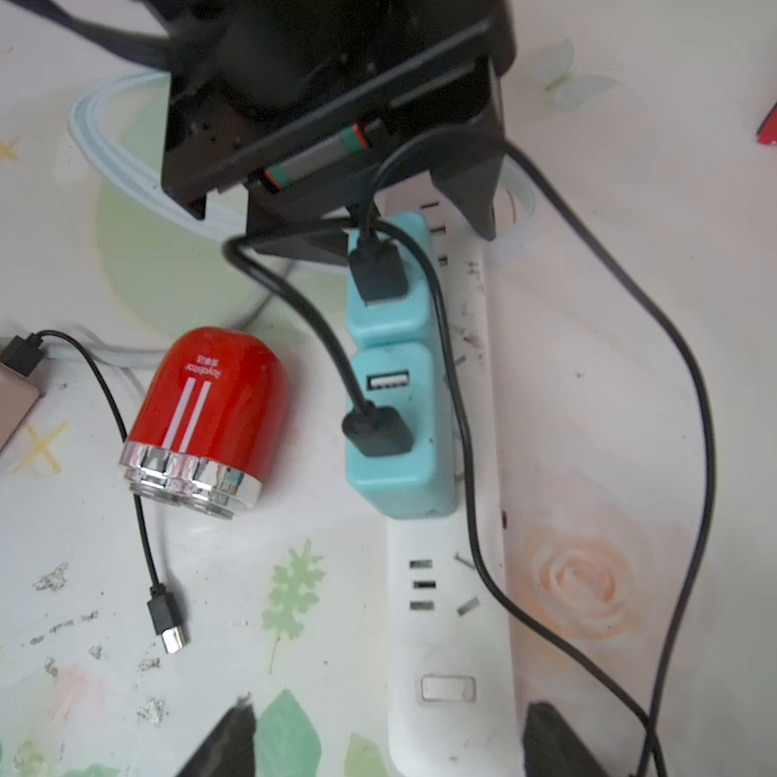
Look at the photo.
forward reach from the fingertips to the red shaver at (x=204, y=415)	4.3 inches
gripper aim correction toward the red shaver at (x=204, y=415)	left: 2.8 inches and up: 0.6 inches
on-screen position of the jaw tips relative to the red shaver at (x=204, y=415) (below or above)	below
